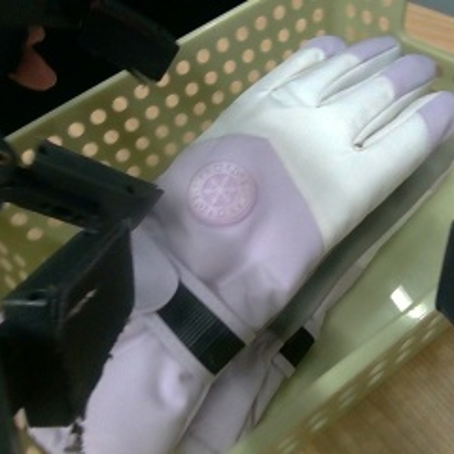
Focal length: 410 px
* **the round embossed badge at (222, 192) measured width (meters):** 0.03
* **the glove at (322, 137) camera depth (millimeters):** 182
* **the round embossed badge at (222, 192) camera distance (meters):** 0.18
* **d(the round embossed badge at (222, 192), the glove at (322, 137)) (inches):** 2
